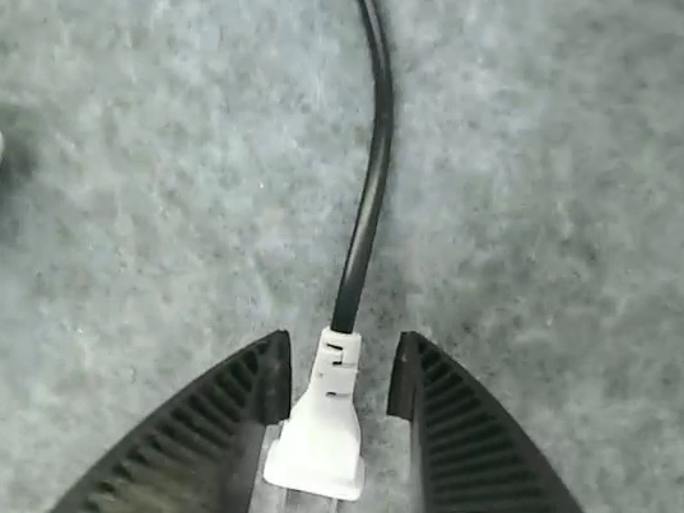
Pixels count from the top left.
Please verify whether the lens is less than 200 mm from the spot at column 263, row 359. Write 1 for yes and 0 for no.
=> 1
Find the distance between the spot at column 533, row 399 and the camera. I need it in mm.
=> 147 mm
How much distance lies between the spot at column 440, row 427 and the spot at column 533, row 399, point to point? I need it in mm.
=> 59 mm
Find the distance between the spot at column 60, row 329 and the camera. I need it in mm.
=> 143 mm
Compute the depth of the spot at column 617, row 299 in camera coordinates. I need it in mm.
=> 145 mm
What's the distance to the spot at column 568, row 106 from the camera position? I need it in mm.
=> 140 mm
